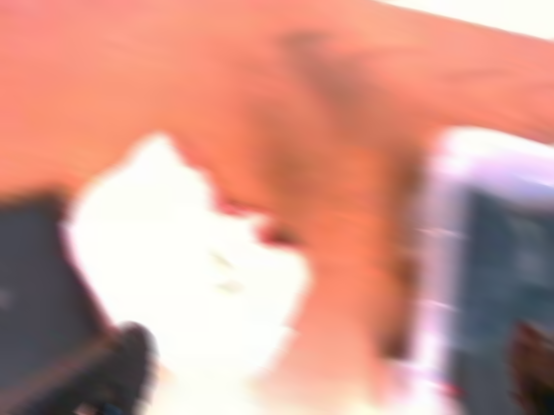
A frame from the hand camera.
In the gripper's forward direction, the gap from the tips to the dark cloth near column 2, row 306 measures 170 mm.
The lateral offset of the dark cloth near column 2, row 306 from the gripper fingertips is 267 mm left.
